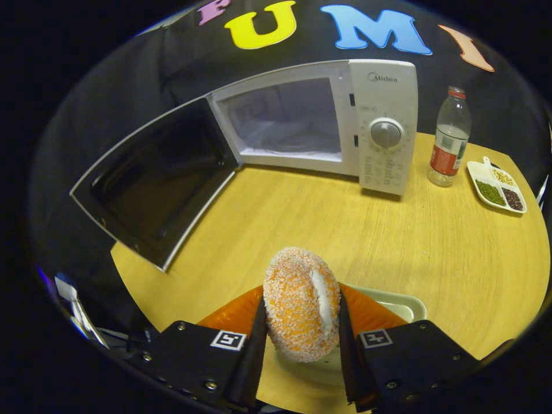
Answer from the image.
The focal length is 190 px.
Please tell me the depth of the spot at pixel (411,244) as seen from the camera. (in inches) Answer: 8.0 in
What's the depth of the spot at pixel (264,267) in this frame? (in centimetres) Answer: 25.3 cm
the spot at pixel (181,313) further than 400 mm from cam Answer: no
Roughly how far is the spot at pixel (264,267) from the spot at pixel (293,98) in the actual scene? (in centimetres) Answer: 33.0 cm
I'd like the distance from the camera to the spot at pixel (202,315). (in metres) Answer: 0.217 m
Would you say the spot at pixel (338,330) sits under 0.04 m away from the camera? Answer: no
